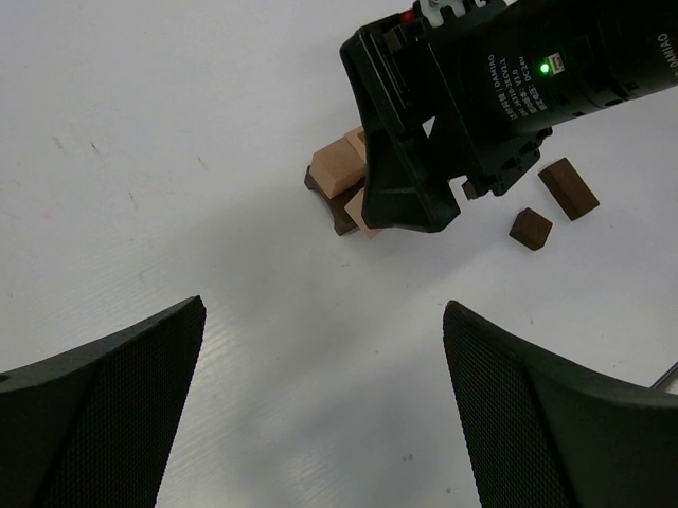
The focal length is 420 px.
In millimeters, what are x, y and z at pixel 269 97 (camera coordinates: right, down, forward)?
(-65, -151, 393)

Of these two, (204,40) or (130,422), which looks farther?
(204,40)

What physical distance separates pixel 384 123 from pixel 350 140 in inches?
5.37

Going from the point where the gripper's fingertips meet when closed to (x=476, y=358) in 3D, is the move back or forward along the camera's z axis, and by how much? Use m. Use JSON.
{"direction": "back", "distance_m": 0.039}

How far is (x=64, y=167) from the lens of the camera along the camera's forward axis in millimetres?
338

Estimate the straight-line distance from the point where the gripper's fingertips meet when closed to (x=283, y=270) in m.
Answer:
0.201

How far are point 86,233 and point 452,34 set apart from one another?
0.983ft

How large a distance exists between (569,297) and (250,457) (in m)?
0.315

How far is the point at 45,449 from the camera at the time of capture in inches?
2.78

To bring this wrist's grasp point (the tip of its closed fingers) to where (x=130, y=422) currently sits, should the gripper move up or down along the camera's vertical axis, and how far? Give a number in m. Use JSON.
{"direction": "down", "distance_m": 0.022}

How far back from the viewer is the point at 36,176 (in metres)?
0.332

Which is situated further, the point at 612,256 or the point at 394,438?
the point at 612,256

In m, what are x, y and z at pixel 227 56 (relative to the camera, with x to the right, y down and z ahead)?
(-0.107, -0.193, 0.398)

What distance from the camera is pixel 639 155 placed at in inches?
18.00

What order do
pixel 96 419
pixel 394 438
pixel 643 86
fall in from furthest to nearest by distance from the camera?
pixel 394 438, pixel 643 86, pixel 96 419

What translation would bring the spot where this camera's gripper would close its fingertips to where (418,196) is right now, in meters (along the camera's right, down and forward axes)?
(0.046, -0.047, 0.055)

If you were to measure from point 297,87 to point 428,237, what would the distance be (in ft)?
0.633

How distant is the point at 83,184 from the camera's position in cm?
33.7

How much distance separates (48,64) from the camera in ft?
1.186

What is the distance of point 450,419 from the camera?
33.6cm

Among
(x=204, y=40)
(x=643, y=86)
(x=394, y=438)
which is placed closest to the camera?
(x=643, y=86)

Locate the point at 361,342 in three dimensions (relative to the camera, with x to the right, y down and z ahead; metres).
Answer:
(0.020, 0.071, 0.341)

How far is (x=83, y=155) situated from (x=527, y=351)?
0.373 meters

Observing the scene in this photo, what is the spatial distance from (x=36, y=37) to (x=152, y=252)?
230mm

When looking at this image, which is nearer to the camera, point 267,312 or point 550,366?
point 550,366

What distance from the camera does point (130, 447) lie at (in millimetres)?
99

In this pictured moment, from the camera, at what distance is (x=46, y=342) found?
29.9 cm
